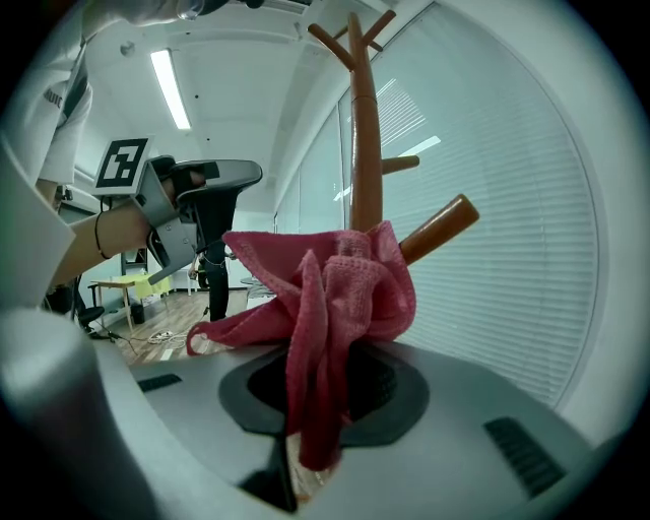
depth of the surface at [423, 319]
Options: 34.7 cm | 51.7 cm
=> 51.7 cm
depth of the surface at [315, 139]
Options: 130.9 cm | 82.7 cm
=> 130.9 cm
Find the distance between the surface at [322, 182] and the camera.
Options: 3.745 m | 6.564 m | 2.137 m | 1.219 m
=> 1.219 m
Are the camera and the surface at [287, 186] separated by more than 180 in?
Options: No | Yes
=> No
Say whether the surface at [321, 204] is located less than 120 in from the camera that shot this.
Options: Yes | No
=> Yes
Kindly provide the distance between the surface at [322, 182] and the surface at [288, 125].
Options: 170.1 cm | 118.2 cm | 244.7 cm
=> 170.1 cm
